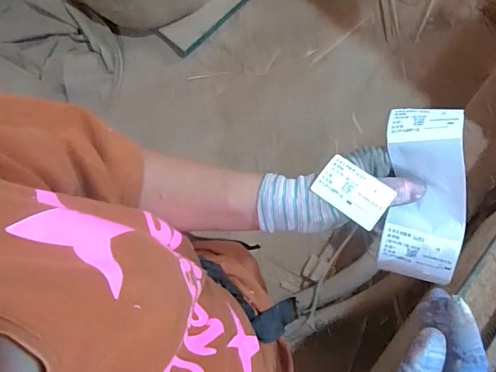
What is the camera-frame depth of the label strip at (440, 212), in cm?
36.9
